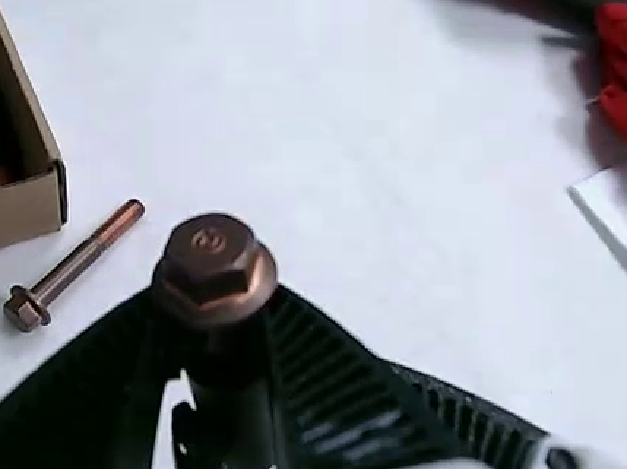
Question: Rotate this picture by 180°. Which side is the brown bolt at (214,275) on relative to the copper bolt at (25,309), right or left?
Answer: left

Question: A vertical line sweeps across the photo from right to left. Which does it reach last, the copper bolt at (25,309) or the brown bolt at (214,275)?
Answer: the copper bolt

